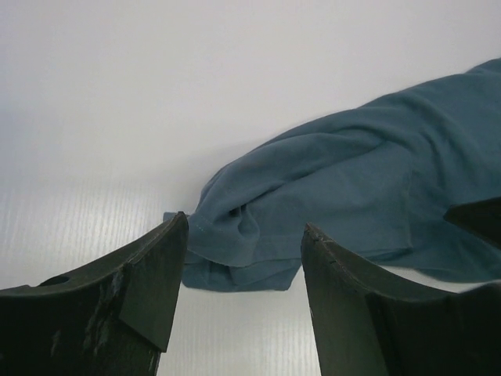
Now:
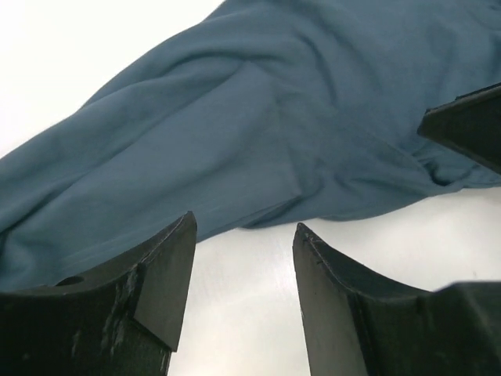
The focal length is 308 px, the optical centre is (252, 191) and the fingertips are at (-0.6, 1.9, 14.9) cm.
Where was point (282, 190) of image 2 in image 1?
[399, 239]
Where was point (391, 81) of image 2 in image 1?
[486, 184]
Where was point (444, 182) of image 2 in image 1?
out of view
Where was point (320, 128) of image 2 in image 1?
[430, 202]
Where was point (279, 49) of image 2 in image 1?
[410, 139]
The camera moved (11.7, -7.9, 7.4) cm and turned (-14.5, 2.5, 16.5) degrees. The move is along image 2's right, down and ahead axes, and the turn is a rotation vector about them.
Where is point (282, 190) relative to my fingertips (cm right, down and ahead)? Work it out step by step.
In image 1: (399, 239)
Lens distortion: small
With the camera's turn undone = (399, 239) rotated by (14.5, -2.5, -16.5) degrees = (381, 120)
Shift in x = 381 - 282 = 99 px
Pixels from centre = 381 - 252 = 129 px
Depth = (focal length * move right - pixels from centre * move ahead) / shift = (308 * 11.7 - 129 * 7.4) / 99 = (3603.6 - 954.6) / 99 = 2649 / 99 = 26.8 cm
Right of the camera = (x - centre x) * depth / focal length = (282 - 252) * 26.8 / 308 = 2.6 cm
Down from the camera = (y - centre y) * depth / focal length = (190 - 191) * 26.8 / 308 = -0.1 cm
From the fingertips = (right, down, depth) - fingertips = (2.6, -0.1, 26.8) - (-0.6, 1.9, 14.9) = (3.2, -2.0, 11.9) cm
Would the fingertips close on that exact spot? no
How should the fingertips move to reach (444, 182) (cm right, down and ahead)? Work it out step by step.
In image 1: out of view, so can't triangulate
Estimated depth ~ 27.9 cm
Right of the camera ~ 17.6 cm
Down from the camera ~ -0.9 cm
From the fingertips = (right, down, depth) - fingertips = (17.6, -0.9, 27.9) - (-0.6, 1.9, 14.9) = (18.2, -2.8, 13.0) cm
Would the fingertips close on that exact spot? no
